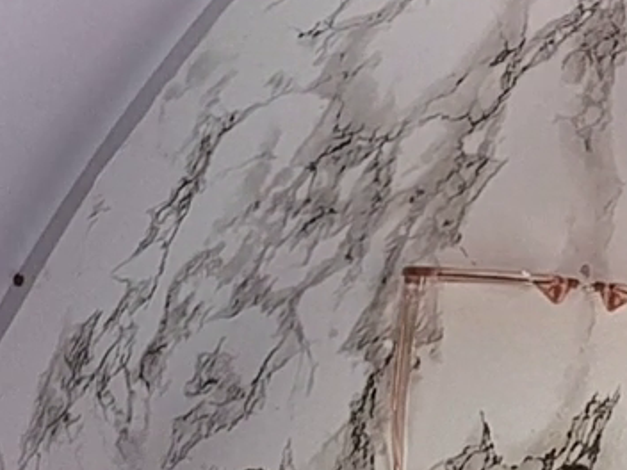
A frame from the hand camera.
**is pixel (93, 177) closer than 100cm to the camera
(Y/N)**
Y

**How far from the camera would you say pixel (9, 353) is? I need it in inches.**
14.3

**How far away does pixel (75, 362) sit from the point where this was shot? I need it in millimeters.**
339

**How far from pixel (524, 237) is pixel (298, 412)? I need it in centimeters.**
13.2

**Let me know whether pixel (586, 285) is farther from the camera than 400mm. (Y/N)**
N

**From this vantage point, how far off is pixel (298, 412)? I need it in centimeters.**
27.6

